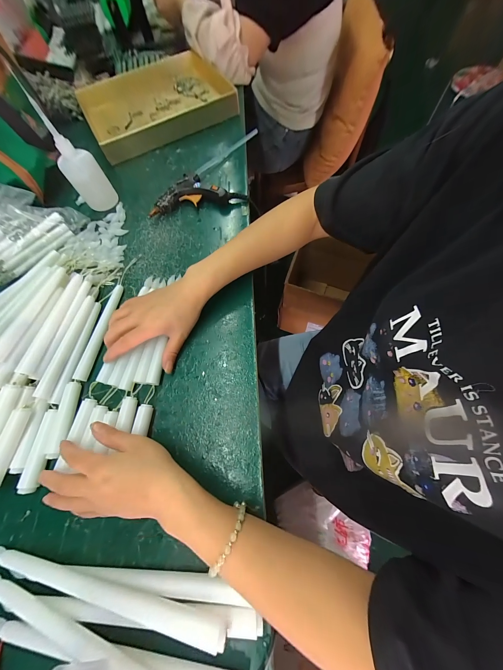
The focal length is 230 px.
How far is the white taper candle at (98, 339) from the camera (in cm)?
32.6
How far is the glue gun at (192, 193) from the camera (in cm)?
41.4
